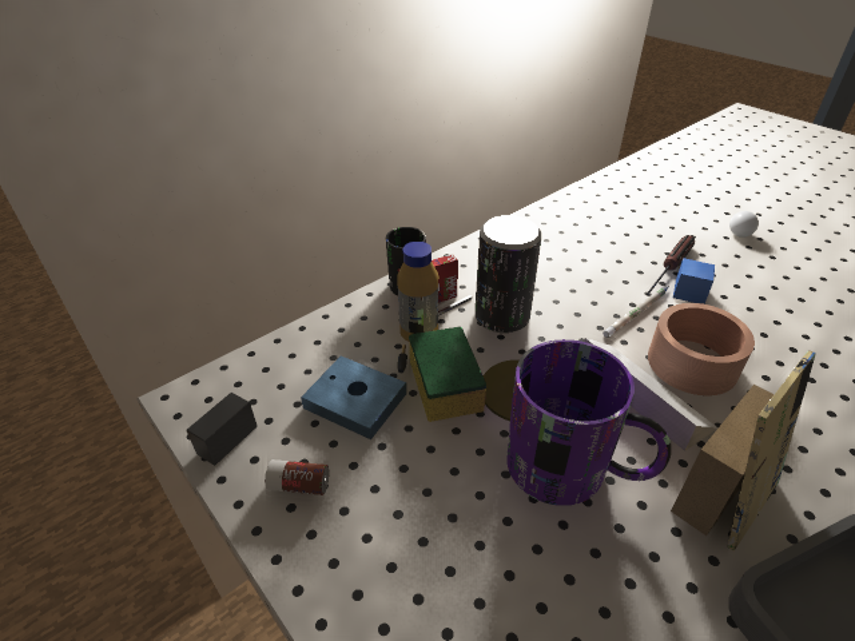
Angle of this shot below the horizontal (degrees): 40
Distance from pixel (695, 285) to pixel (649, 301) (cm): 6
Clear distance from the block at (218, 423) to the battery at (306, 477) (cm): 5
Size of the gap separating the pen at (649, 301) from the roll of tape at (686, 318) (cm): 4
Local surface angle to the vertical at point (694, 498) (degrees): 0
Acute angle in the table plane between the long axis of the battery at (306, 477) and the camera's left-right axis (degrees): 7
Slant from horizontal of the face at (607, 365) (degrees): 89
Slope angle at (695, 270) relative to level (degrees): 2
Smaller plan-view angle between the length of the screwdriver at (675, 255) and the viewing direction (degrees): 38
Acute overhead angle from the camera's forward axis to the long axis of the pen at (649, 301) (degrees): 48
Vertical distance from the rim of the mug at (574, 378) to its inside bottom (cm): 10
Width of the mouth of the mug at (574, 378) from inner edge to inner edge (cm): 9
